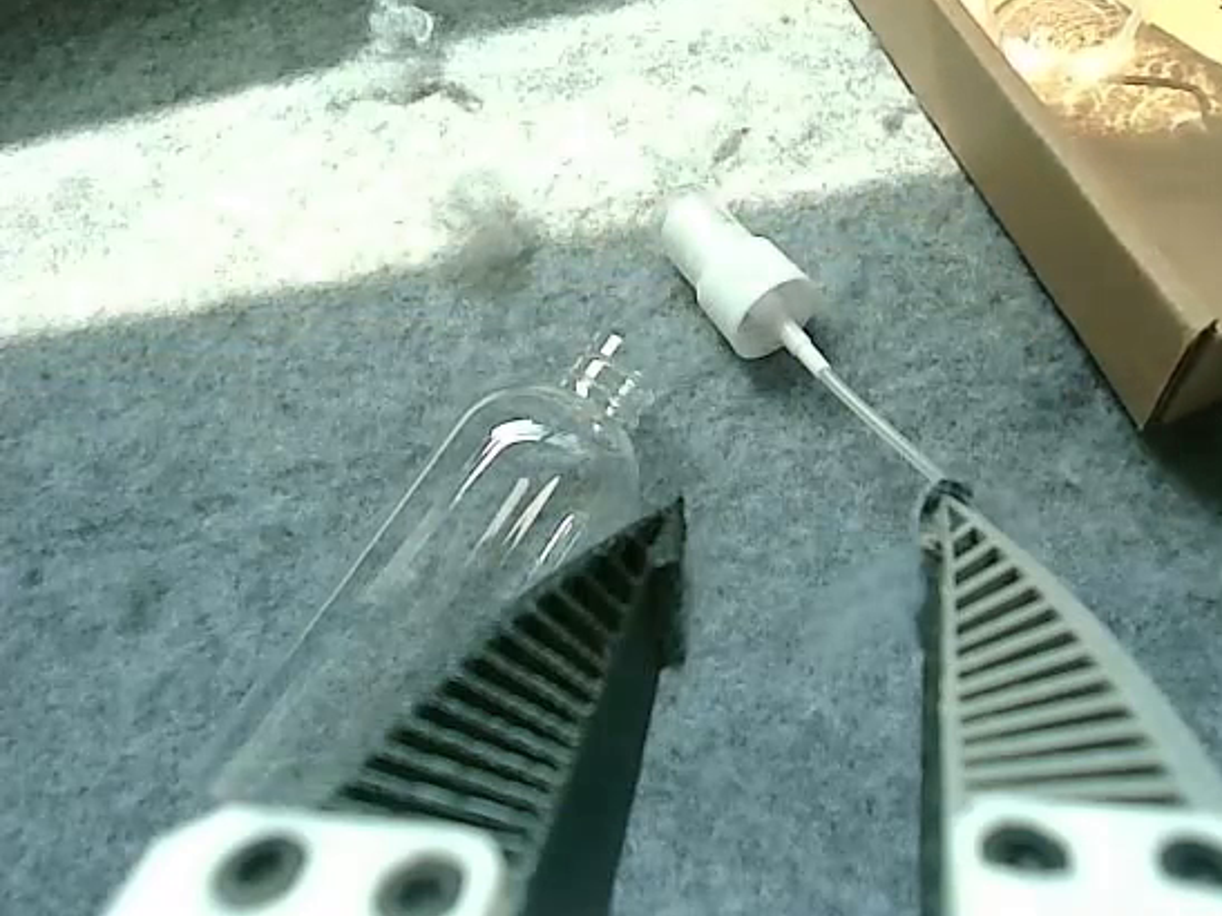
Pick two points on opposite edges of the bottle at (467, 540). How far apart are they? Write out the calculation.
Actual size ≈ 11.8 cm
Edge pixels: (220, 763), (640, 385)
Size in the image = √((640 - 220)² + (763 - 385)²) = 565 px
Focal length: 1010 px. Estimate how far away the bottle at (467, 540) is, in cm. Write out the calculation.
Depth = focal length × actual size / size in the image = 1010 × 11.8 / 565 = 21.1 cm
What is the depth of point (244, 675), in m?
0.217
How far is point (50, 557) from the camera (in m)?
0.237
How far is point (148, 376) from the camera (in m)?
0.256
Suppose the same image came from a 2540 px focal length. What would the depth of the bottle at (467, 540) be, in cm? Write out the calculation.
Depth = focal length × actual size / size in the image = 2540 × 11.8 / 565 = 53.0 cm
